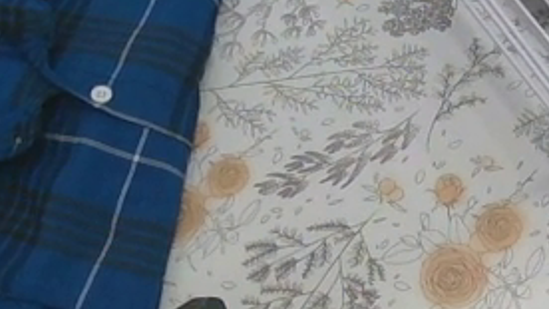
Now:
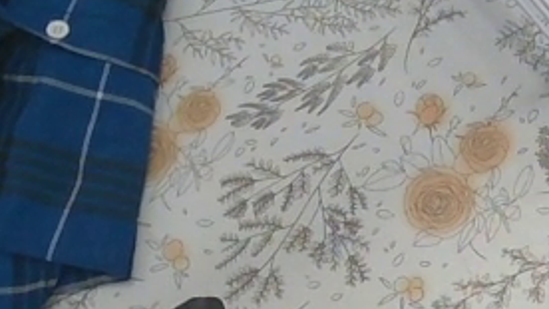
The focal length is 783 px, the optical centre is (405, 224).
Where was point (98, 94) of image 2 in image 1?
[135, 157]
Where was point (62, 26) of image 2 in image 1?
[106, 91]
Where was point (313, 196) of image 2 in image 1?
[333, 265]
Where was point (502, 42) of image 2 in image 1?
[519, 129]
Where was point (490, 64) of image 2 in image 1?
[507, 149]
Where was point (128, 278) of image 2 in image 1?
out of view
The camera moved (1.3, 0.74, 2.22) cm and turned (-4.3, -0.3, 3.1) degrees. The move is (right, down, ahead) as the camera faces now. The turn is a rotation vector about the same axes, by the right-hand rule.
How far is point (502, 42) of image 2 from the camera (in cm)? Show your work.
Same point in image 1: (519, 129)
Lens distortion: small
Without the rotation = (519, 129) rotated by (4.3, 0.3, -3.1) degrees = (518, 62)
Shift in y = 62 - 42 = 20 px
Pixels from centre = 62 - 224 = -162 px
Depth = (focal length * move down - pixels from centre * move ahead) / shift = (783 * 0.74 - (-162) * 2.22) / 20 = (579.42 - (-359.64)) / 20 = 939.06 / 20 = 47.0 cm
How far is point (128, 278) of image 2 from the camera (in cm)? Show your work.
Same point in image 1: out of view, so can't triangulate
Depth: about 44.9 cm
